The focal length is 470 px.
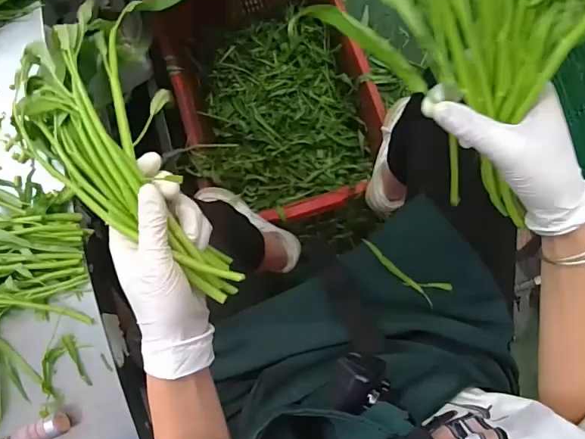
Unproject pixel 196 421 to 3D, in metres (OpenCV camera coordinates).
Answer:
(-0.070, 0.152, 0.322)

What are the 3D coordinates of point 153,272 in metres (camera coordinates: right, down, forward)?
(-0.088, 0.033, 0.285)

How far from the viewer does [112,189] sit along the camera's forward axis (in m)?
0.29

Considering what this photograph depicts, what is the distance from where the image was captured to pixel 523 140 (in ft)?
0.83

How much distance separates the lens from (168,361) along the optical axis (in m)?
0.30

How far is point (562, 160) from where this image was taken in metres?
0.25

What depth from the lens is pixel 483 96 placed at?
0.27m

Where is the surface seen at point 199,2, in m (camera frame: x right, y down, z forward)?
(-0.221, -0.543, 1.054)

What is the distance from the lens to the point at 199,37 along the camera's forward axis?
1.10m

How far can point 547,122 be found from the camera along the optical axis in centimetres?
25.1

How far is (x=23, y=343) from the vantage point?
0.43 metres

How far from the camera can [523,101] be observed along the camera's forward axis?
25.3 cm
